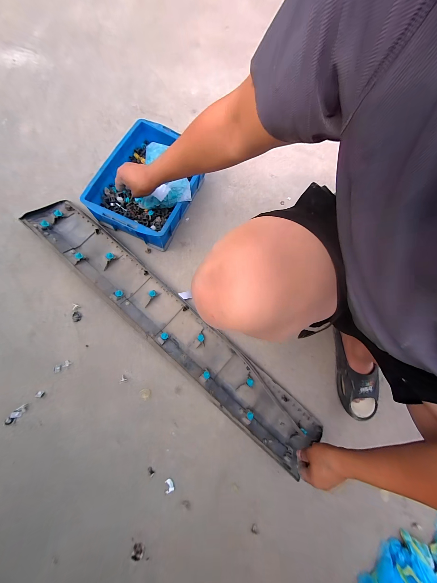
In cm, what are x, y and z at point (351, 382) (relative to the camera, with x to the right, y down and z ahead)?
(37.5, 25.8, 56.9)

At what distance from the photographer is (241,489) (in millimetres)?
521

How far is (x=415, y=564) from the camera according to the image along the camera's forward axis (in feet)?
1.61

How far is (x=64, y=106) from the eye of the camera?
0.68 m

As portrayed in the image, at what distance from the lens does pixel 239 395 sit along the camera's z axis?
55.8 centimetres

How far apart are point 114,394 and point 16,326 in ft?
1.01

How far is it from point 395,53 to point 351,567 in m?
0.94

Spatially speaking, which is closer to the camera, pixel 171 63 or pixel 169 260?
pixel 169 260

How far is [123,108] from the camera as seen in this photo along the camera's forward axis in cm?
71.0

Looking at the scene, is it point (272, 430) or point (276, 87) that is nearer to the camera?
point (276, 87)

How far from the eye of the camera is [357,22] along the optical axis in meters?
0.13

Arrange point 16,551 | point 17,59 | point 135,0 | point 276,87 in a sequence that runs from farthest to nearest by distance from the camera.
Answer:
point 135,0 → point 17,59 → point 16,551 → point 276,87

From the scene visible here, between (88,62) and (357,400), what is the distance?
1.45 metres

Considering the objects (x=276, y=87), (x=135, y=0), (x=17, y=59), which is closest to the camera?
(x=276, y=87)

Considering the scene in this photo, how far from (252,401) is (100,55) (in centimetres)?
130.9

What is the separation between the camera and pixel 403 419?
0.59 metres

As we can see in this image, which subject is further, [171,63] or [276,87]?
[171,63]

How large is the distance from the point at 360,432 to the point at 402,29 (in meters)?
0.79

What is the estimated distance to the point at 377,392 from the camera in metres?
0.58

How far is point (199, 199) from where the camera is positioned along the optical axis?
69.5cm

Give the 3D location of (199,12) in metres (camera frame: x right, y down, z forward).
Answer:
(-0.084, -1.254, 0.905)

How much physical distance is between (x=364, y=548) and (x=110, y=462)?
0.69 meters

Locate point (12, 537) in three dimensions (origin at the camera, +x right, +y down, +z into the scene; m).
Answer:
(-0.463, 0.552, 0.452)
